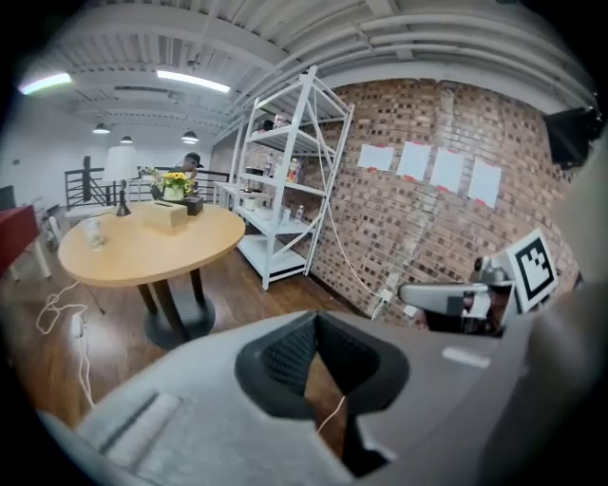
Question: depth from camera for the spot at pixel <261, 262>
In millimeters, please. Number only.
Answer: 1414

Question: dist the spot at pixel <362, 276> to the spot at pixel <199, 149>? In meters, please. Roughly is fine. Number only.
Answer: 6.52

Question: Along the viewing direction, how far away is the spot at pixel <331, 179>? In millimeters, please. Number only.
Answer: 1308

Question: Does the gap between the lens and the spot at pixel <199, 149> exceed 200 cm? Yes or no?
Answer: yes

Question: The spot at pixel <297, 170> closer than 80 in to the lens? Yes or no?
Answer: yes

